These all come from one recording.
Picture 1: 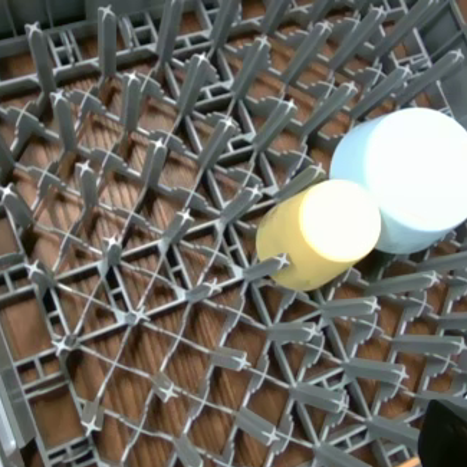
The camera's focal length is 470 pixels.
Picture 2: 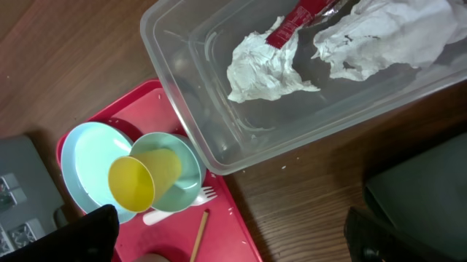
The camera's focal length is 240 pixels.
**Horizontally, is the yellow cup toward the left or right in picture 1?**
Right.

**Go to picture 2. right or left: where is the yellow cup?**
Left.

